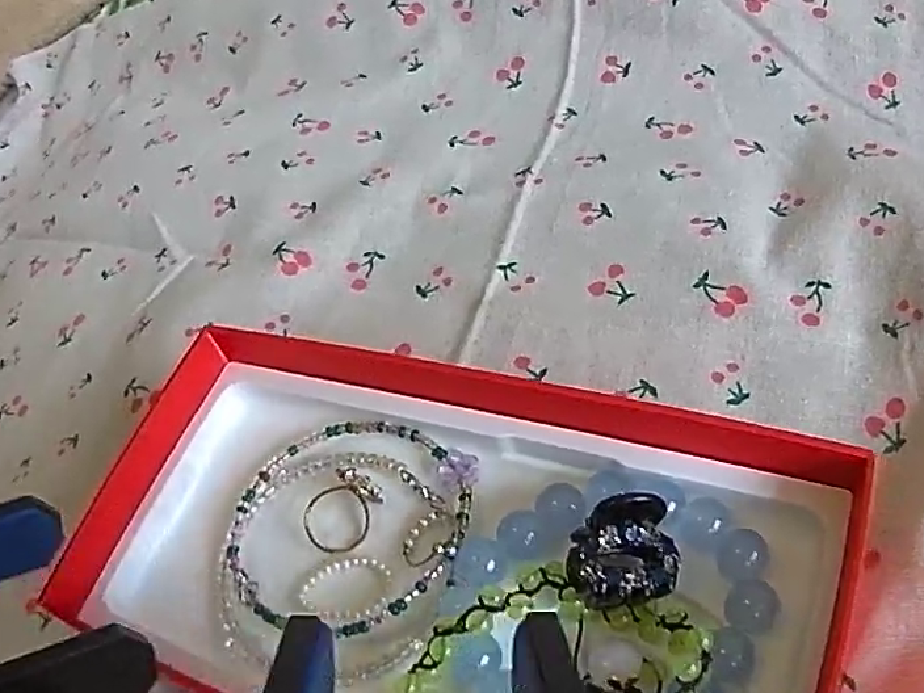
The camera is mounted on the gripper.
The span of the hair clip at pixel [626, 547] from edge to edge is 2.3 cm.
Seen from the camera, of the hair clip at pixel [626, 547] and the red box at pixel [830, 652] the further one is the hair clip.
